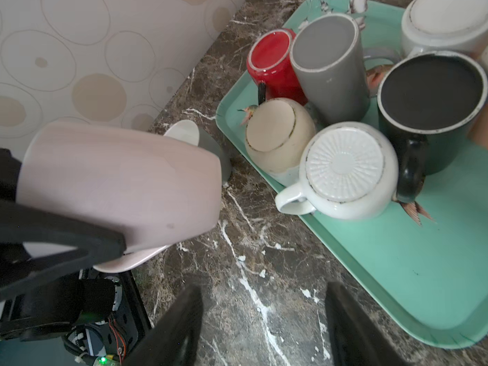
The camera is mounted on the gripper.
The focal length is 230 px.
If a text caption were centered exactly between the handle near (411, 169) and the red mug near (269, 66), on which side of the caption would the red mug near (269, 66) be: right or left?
Left

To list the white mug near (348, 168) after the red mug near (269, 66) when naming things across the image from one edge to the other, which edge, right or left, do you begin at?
Left

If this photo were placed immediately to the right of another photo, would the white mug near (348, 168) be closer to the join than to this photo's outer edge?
No

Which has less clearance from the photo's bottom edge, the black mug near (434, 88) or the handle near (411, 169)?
The handle

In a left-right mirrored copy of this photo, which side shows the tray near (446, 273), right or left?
Left

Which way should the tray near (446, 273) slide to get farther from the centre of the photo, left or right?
Right

